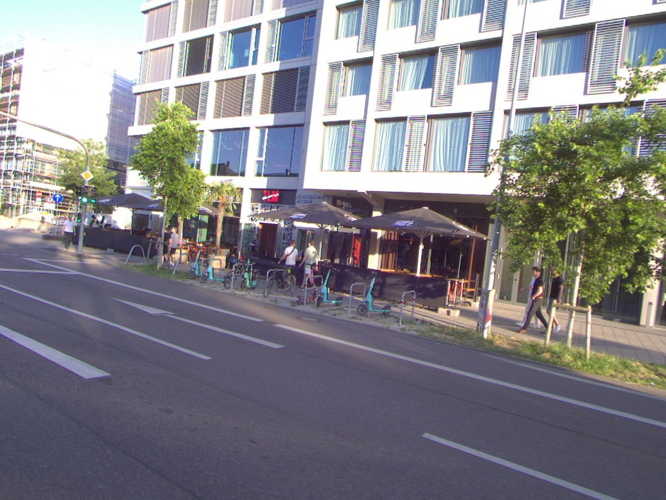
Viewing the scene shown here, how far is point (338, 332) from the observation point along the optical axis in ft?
29.3

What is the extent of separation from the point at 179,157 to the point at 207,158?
1299cm

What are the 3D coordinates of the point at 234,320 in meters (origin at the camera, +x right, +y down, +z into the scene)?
(-2.11, 1.44, 8.78)

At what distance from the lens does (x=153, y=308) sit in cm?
872

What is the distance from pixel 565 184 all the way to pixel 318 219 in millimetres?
10087

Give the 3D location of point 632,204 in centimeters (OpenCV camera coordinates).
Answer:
(589, -86, 798)

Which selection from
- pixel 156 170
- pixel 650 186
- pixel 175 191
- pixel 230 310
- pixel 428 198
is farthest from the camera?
pixel 428 198

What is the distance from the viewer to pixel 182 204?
57.7 feet

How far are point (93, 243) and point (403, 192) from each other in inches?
719

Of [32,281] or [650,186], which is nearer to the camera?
[650,186]

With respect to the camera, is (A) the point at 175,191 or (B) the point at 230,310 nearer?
(B) the point at 230,310

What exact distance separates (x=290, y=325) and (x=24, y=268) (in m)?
9.24

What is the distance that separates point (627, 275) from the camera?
8387 mm

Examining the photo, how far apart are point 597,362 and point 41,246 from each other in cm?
2623

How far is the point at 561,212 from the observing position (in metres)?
8.60

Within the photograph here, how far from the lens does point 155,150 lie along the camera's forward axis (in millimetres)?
15928

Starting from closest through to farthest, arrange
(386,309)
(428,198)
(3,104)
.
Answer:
(386,309) → (428,198) → (3,104)

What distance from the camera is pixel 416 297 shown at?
36.3ft

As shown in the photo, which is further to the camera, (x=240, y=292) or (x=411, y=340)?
(x=240, y=292)

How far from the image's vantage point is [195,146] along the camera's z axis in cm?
1671

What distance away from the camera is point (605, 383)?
24.0 ft

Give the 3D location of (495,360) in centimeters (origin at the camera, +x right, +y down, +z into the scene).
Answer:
(326, 212, 809)

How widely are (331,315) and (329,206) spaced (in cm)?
833
